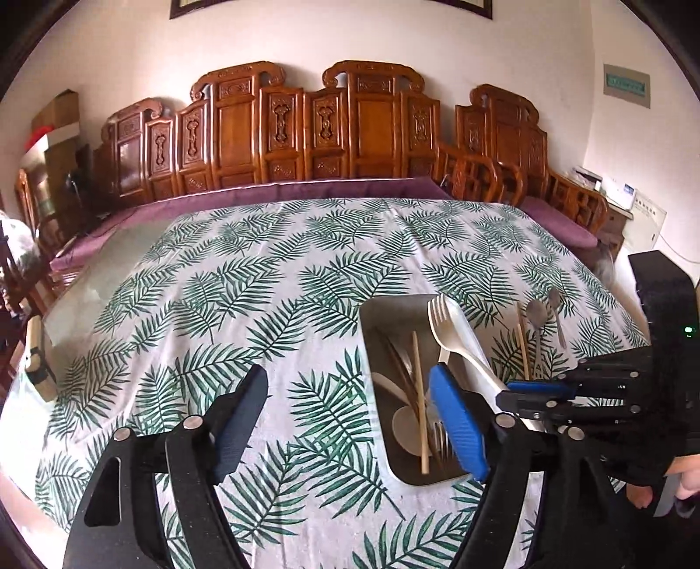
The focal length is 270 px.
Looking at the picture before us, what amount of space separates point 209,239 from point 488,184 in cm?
96.8

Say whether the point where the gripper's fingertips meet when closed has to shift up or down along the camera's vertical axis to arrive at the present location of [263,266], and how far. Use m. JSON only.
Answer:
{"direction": "up", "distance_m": 0.089}

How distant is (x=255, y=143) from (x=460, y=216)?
1.059 metres

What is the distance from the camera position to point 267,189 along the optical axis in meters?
1.126

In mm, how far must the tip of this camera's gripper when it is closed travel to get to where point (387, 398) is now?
138

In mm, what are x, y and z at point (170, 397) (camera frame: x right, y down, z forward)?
(-210, 116, 249)

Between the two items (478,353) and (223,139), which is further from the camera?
(223,139)

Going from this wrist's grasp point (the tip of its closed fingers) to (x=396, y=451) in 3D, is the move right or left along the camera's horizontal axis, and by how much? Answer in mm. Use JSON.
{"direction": "right", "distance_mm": 39}

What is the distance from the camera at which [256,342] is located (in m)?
0.325

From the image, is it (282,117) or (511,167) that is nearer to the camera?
(511,167)

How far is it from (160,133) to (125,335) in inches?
54.35

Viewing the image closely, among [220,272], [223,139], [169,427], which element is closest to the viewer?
[169,427]

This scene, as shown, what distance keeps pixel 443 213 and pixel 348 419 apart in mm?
590

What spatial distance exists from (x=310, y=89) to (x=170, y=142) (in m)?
0.805

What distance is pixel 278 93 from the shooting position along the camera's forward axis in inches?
40.28

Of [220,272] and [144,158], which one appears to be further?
[144,158]

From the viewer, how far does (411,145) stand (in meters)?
1.211

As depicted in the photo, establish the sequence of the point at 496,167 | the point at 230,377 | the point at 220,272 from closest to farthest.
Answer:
the point at 230,377 → the point at 220,272 → the point at 496,167

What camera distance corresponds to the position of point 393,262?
1.541 feet

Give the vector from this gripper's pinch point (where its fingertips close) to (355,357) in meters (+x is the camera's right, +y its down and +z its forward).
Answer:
(0.007, 0.036, 0.182)

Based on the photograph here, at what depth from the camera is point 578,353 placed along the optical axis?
0.306 m

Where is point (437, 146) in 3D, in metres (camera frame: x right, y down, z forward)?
(0.460, -0.795, 1.201)

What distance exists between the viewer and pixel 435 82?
3.485ft

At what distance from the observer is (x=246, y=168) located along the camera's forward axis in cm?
118.6

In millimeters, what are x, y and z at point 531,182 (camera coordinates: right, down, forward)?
(1157, -734, 1307)

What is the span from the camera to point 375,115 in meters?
1.129

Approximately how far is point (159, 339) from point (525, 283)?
629 millimetres
